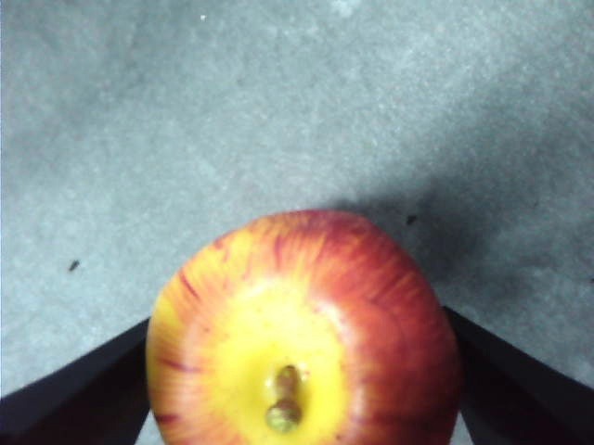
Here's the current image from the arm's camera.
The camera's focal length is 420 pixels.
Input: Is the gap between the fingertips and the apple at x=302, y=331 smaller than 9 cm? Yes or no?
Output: Yes.
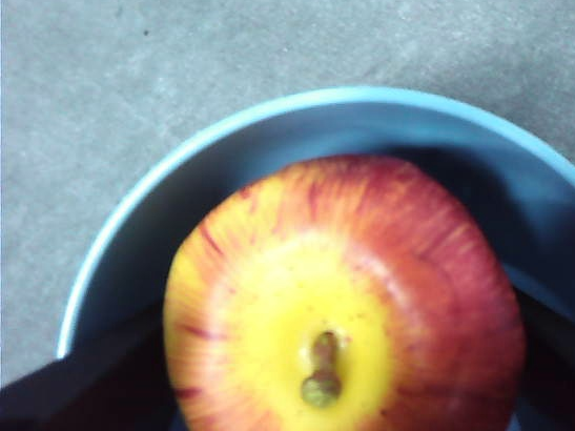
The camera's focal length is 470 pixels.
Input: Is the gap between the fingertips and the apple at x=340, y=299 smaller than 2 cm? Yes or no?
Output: No.
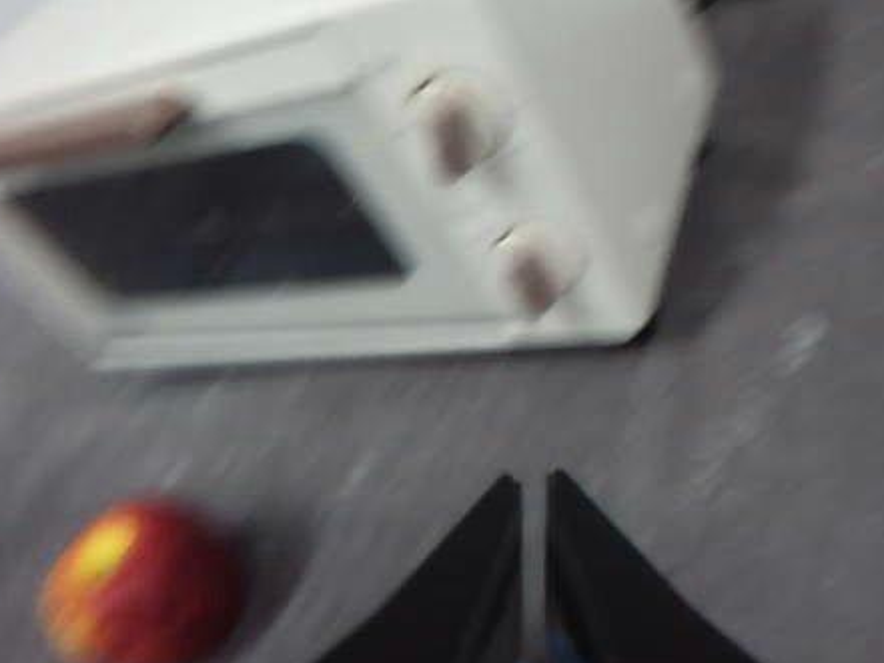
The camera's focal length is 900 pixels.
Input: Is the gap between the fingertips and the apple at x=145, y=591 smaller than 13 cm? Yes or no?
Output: No.
